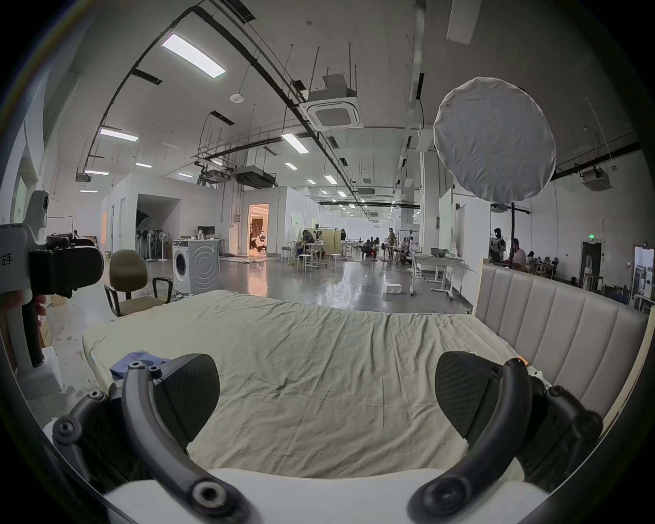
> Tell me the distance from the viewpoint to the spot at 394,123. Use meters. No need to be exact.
That's 5.33 m.
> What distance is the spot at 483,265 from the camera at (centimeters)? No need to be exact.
Roughly 97 cm.
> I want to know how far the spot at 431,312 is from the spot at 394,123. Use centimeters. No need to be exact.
Roughly 631 cm in a straight line.
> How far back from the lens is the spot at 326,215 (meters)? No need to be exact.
The depth is 8.28 m.
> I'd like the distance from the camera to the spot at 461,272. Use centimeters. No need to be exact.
318 cm.
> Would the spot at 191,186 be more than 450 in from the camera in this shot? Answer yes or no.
No
